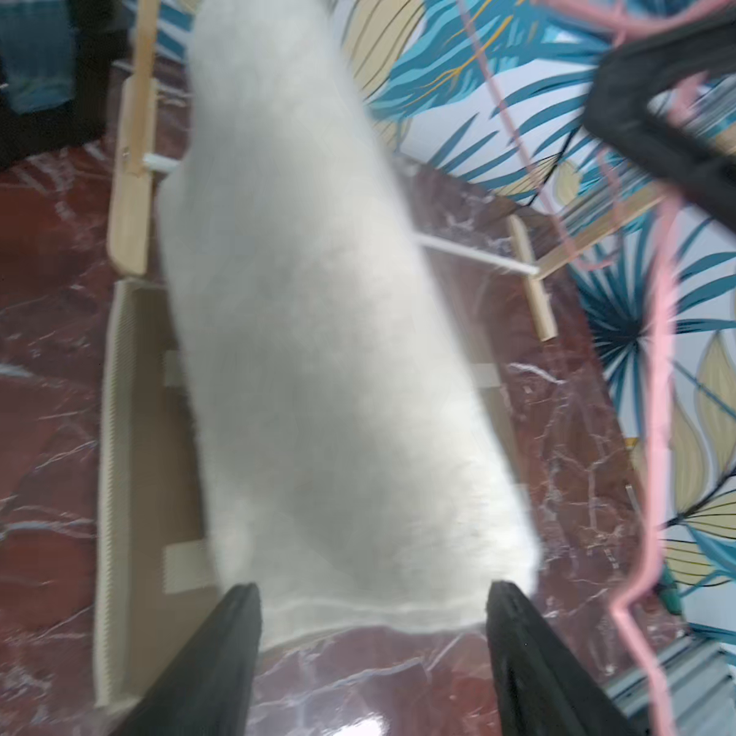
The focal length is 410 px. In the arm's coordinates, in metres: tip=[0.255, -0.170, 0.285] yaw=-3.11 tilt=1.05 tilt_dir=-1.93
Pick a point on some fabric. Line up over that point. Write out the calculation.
Fabric: pixel (272, 269)
Going straight down, the gripper lands at: (166, 590)
Error right in the image ≈ -0.015 m (measured parallel to the ground, though from here the point appears right of the landing spot)
Error up in the image ≈ 0.123 m
Image right, in the arm's axes = (cos(yaw), sin(yaw)) = (cos(-3.11), sin(-3.11)) = (-1.000, -0.032)
Image up, in the arm's axes = (-sin(yaw), cos(yaw)) = (0.032, -1.000)
Move = error right × image right + error up × image up = -0.015 × (-1.000, -0.032) + 0.123 × (0.032, -1.000) = (0.019, -0.123) m
Target = tip + move = (0.255, -0.170) + (0.019, -0.123) = (0.274, -0.293) m
Length of the move = √(0.019² + (-0.123)²) = 0.124 m
Lined up before the move (within 0.02 m)? 0.124 ≥ 0.02, so no
